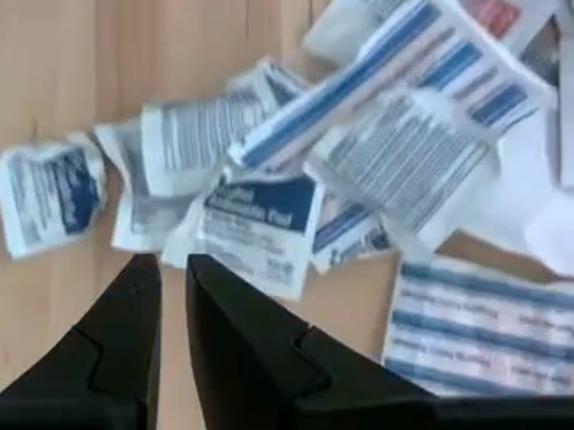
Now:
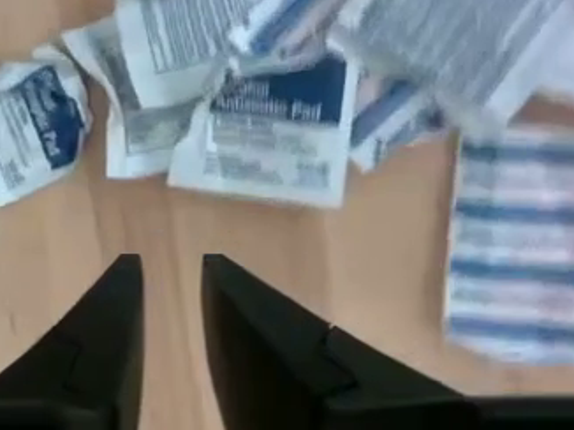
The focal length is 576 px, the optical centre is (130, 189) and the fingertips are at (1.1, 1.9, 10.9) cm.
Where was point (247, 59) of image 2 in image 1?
[239, 170]
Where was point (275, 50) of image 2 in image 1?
[262, 166]
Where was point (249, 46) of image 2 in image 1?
[241, 160]
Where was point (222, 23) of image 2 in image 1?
[224, 140]
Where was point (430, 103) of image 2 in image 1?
[378, 227]
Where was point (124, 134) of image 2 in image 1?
[131, 215]
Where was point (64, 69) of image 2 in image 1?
[91, 154]
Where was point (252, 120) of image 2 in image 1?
[236, 219]
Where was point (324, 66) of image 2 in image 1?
[298, 184]
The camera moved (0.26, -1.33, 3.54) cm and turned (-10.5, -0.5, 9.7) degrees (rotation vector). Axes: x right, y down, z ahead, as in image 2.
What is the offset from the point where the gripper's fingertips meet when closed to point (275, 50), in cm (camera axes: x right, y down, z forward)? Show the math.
Match in image 1: (262, 166)
Lens distortion: small
Without the rotation = (262, 166) rotated by (10.5, 0.5, -9.7) degrees = (256, 35)
Parallax in x = 256 − 275 = -19 px
Pixels from centre = 256 − 130 = 126 px
Depth = (focal length × move right − pixels from centre × move ahead) ÷ parallax = (576 × 0.26 − 126 × 3.54) ÷ (-19) = (149.76 − 446.04) ÷ (-19) = -296.28 ÷ (-19) = 15.6 cm
Right of the camera = (x − centre x) × depth ÷ focal length = (275 − 130) × 15.6 ÷ 576 = 3.9 cm
Down from the camera = (y − centre y) × depth ÷ focal length = (50 − 189) × 15.6 ÷ 576 = -3.8 cm
Offset = (right, down, depth) − fingertips = (3.9, -3.8, 15.6) − (1.1, 1.9, 10.9) = (2.8, -5.7, 4.7) cm
If I closed now, would that point be between the fingertips? no
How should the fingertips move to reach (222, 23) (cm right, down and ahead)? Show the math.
Match in image 1: (224, 140)
Lens distortion: small, but the shift is too small to rely on once the turn is undone
Estimated depth ≈ 15.9 cm
Right of the camera = (x − centre x) × depth ÷ focal length = (222 − 130) × 15.9 ÷ 576 = 2.5 cm
Down from the camera = (y − centre y) × depth ÷ focal length = (23 − 189) × 15.9 ÷ 576 = -4.6 cm
Offset = (right, down, depth) − fingertips = (2.5, -4.6, 15.9) − (1.1, 1.9, 10.9) = (1.4, -6.5, 5.0) cm
If I closed now, would that point be between the fingertips? no
